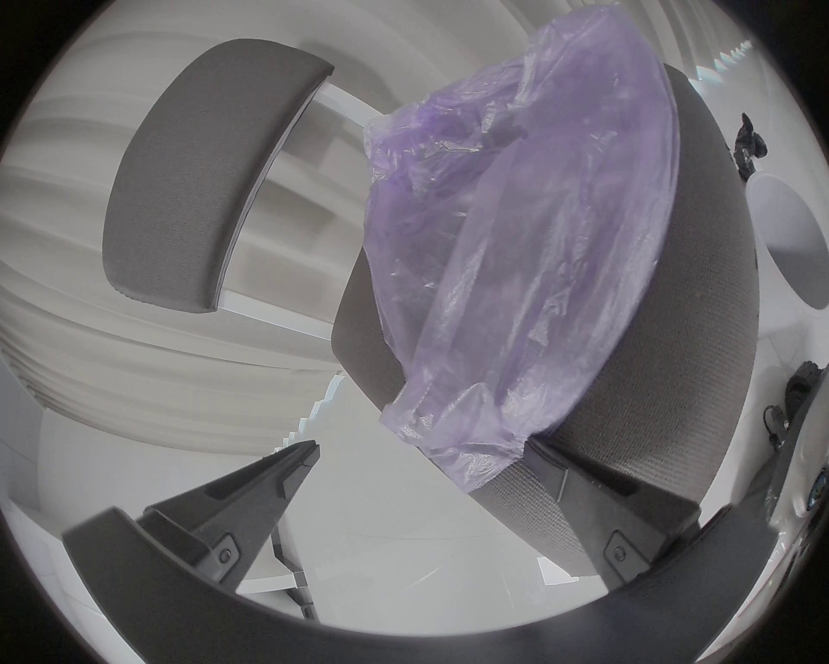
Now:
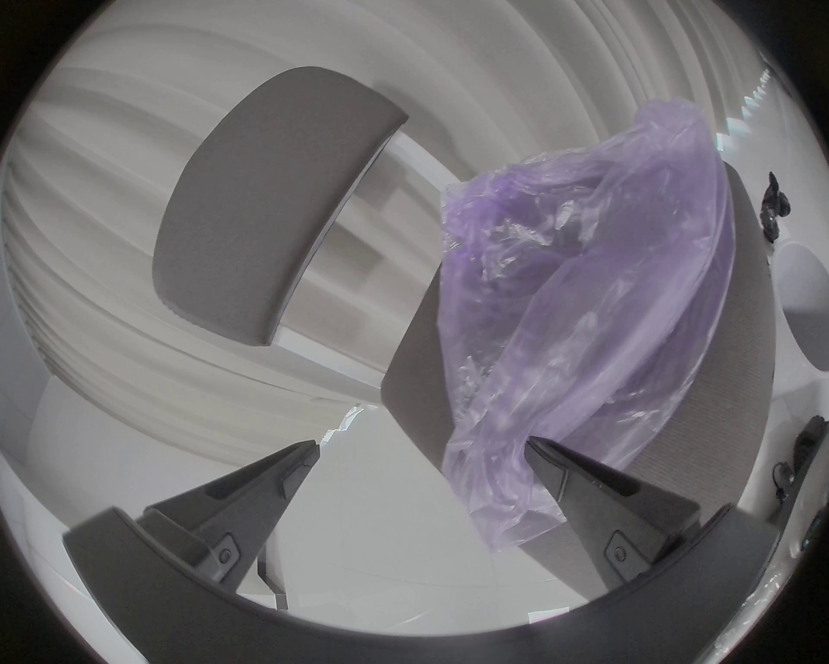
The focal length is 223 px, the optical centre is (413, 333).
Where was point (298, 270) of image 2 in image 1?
[233, 231]
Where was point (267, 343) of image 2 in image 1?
[212, 307]
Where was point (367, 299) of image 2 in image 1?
[322, 259]
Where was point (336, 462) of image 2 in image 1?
[328, 433]
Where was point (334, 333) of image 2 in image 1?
[297, 299]
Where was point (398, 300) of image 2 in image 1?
[355, 256]
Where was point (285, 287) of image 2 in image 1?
[221, 249]
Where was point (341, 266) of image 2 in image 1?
[291, 229]
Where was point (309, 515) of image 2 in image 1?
[311, 488]
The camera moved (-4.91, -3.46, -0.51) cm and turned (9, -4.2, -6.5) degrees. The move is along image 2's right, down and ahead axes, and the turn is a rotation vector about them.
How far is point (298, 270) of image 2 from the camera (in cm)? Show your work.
In image 1: (233, 231)
Lens distortion: too large to triangulate
Depth ≈ 24.2 cm
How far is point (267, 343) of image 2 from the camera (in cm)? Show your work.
In image 1: (212, 307)
Lens distortion: too large to triangulate
Depth ≈ 24.5 cm
